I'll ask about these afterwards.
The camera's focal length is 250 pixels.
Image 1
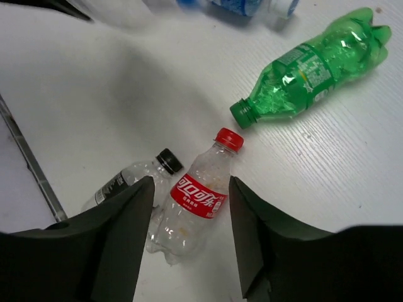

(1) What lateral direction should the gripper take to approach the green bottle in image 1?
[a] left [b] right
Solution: [b] right
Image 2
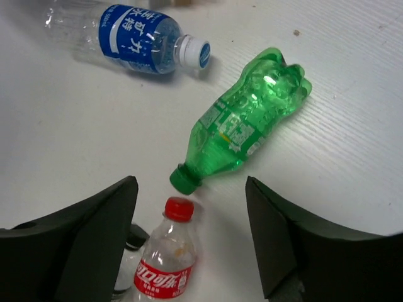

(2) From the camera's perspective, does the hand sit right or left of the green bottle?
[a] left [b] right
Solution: [a] left
